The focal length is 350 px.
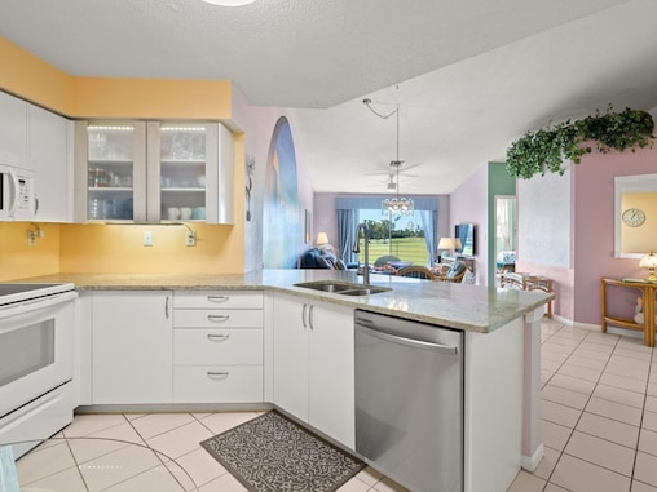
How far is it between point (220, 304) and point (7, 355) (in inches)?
39.1

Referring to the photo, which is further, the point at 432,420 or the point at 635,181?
the point at 635,181

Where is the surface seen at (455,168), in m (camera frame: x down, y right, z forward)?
(-1.70, 2.81, 7.30)

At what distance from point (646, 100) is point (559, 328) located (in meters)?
3.42

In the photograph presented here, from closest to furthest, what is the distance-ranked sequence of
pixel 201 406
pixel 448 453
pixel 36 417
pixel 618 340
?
pixel 448 453 → pixel 36 417 → pixel 201 406 → pixel 618 340

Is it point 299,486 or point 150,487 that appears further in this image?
point 299,486

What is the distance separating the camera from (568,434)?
194cm

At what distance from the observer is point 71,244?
2895 millimetres

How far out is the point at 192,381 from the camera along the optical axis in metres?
2.31

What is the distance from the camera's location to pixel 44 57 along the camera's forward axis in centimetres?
232

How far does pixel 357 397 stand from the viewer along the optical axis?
5.64ft

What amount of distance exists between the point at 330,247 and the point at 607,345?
6.75m

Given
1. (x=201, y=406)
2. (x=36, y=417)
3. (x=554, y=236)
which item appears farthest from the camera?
(x=554, y=236)

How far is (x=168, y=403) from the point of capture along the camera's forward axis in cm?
234

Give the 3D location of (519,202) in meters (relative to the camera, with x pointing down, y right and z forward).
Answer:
(-0.74, 3.24, 5.56)

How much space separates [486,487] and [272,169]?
3.52 meters

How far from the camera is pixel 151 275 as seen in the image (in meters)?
2.76

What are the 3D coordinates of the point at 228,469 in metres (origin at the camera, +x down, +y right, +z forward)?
(1.10, -0.48, 1.79)

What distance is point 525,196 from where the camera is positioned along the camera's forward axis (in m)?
5.36

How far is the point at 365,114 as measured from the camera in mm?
4713

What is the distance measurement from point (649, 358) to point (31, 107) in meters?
5.39

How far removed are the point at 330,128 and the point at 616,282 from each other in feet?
14.1
